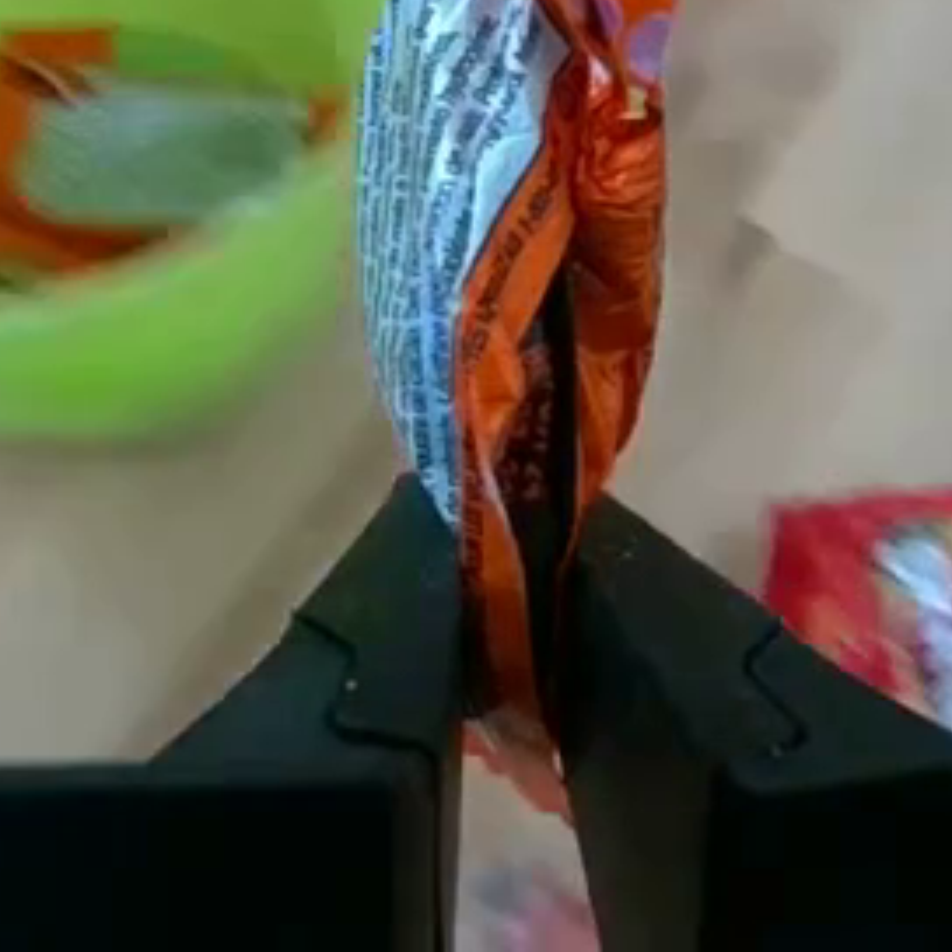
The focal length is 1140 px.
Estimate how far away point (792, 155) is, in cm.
28.9
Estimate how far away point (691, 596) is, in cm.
8.0
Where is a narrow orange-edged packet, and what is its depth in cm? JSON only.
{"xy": [512, 92], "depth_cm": 8.1}
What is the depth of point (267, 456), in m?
0.25
